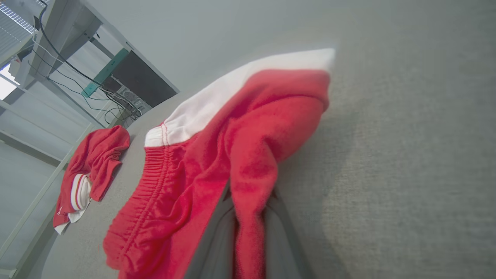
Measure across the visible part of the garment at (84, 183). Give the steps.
Physical size ≈ 23.5 cm
Opposite edges: (60, 233), (112, 127)
Size in the image = sqrt((112 - 60)^2 + (233 - 127)^2) = 118 px
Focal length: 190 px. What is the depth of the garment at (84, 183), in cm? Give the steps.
Distance = focal length * physical size / size in the image = 190 * 23.5 / 118 = 37.8 cm
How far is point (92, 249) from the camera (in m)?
0.25
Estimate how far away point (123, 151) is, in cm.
39.2
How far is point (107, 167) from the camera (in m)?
0.34
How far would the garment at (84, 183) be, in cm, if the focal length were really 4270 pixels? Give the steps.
Distance = focal length * physical size / size in the image = 4270 * 23.5 / 118 = 850.4 cm
